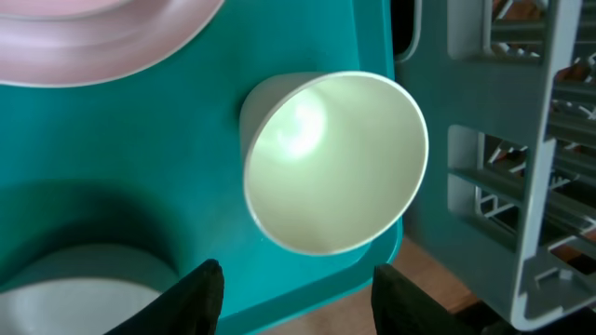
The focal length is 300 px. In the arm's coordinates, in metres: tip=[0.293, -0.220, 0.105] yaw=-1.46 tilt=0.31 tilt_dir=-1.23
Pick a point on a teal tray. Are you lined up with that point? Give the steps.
Teal tray: at (121, 167)
Going straight down, the gripper lands at: (276, 229)
Error right in the picture ≈ -0.071 m
Error up in the picture ≈ 0.003 m
Picture right, in the arm's axes = (cos(yaw), sin(yaw)) = (cos(-1.46), sin(-1.46)) = (0.111, -0.994)
Picture up, in the arm's axes = (-sin(yaw), cos(yaw)) = (0.994, 0.111)
Move = error right × picture right + error up × picture up = -0.071 × (0.111, -0.994) + 0.003 × (0.994, 0.111) = (-0.005, 0.071) m
Goal = tip + move = (0.293, -0.220) + (-0.005, 0.071) = (0.288, -0.149) m
Length of the move = √((-0.005)² + 0.071²) = 0.071 m
Lined up (within 0.02 m)? 0.071 ≥ 0.02, so no
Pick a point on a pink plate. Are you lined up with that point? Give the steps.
Pink plate: at (88, 43)
Going straight down, the gripper lands at: (276, 229)
Error right in the picture ≈ -0.071 m
Error up in the picture ≈ 0.068 m
Picture right, in the arm's axes = (cos(yaw), sin(yaw)) = (cos(-1.46), sin(-1.46)) = (0.111, -0.994)
Picture up, in the arm's axes = (-sin(yaw), cos(yaw)) = (0.994, 0.111)
Move = error right × picture right + error up × picture up = -0.071 × (0.111, -0.994) + 0.068 × (0.994, 0.111) = (0.060, 0.078) m
Goal = tip + move = (0.293, -0.220) + (0.060, 0.078) = (0.353, -0.142) m
Length of the move = √(0.060² + 0.078²) = 0.098 m
Lined up (within 0.02 m)? 0.098 ≥ 0.02, so no
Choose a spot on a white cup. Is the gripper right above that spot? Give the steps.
White cup: at (333, 135)
Going straight down, the gripper lands at: (276, 229)
Error right in the picture ≈ 0.048 m
Error up in the picture ≈ 0.019 m
Picture right, in the arm's axes = (cos(yaw), sin(yaw)) = (cos(-1.46), sin(-1.46)) = (0.111, -0.994)
Picture up, in the arm's axes = (-sin(yaw), cos(yaw)) = (0.994, 0.111)
Move = error right × picture right + error up × picture up = 0.048 × (0.111, -0.994) + 0.019 × (0.994, 0.111) = (0.024, -0.046) m
Goal = tip + move = (0.293, -0.220) + (0.024, -0.046) = (0.317, -0.266) m
Length of the move = √(0.024² + (-0.046)²) = 0.052 m
Lined up (within 0.02 m)? 0.052 ≥ 0.02, so no
